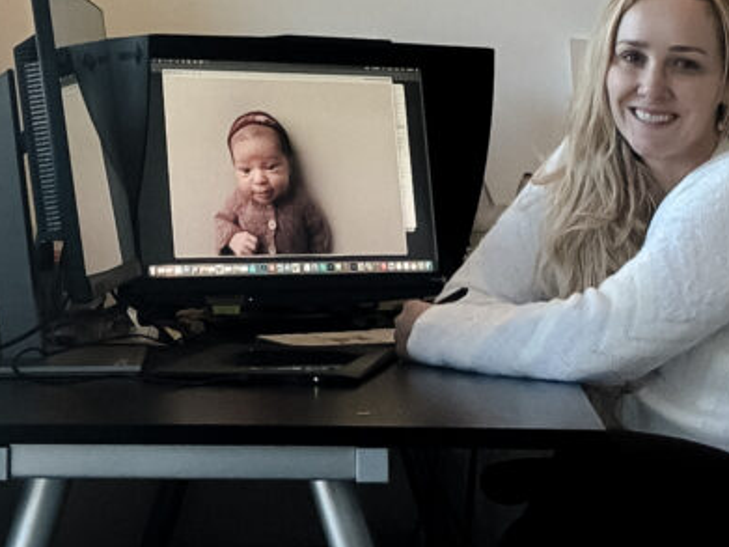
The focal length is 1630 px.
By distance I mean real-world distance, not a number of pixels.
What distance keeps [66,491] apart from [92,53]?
2.39 feet

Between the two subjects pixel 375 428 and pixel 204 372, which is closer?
pixel 375 428

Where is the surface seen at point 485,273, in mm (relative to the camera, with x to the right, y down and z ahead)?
(164, 0, 2189)

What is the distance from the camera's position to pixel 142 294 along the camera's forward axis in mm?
2227

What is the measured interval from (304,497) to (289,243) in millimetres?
832

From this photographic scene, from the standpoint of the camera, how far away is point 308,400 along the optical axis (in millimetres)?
1777

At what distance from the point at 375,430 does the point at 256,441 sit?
117 millimetres

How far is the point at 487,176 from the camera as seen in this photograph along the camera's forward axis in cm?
292

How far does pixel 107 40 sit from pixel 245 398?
2.49ft

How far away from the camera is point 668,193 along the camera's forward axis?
83.4 inches

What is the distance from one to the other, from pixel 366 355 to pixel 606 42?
532 millimetres

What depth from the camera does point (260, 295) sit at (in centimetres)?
230

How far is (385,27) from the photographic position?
294 centimetres

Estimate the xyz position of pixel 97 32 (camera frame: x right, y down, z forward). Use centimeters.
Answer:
(-42, -38, 258)

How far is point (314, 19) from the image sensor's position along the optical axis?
2.95 meters

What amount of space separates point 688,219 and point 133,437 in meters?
0.69

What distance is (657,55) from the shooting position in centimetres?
209

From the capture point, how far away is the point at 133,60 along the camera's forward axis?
226 centimetres

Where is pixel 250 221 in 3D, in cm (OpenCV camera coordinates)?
(-16, -7, 231)
